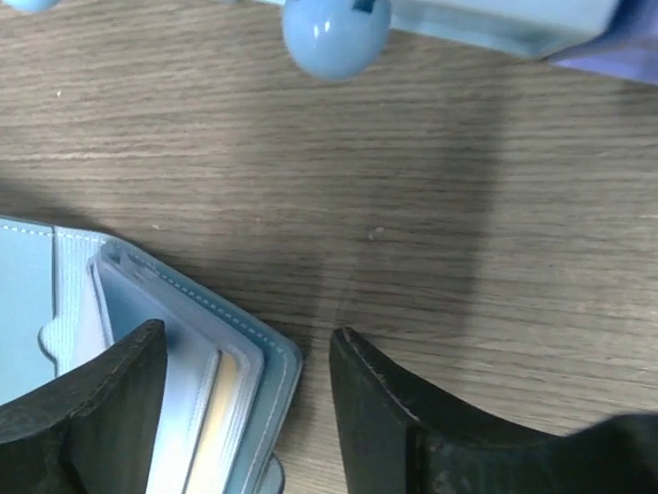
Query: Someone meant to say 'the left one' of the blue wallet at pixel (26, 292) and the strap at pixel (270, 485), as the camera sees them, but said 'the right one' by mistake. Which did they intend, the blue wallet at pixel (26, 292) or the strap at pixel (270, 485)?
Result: the blue wallet
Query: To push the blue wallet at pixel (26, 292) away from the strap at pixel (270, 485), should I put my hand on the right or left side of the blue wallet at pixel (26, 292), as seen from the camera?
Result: right
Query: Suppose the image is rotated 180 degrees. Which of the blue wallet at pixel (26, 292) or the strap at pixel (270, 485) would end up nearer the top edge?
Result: the strap
